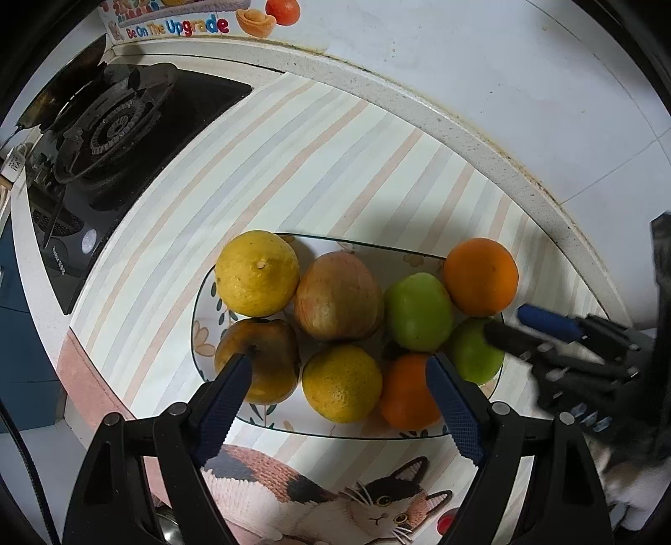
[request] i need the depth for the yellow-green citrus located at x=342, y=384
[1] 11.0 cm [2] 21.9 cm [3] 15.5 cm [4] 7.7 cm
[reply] 3
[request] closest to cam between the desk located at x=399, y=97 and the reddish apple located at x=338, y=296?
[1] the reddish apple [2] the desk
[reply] 1
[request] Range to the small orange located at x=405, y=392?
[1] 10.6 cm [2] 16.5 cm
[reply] 2
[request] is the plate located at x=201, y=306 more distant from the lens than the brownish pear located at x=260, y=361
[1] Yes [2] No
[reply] 1
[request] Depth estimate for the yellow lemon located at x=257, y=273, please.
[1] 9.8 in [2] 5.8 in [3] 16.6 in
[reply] 2
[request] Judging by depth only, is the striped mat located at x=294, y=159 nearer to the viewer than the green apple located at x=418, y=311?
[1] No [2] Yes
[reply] 1
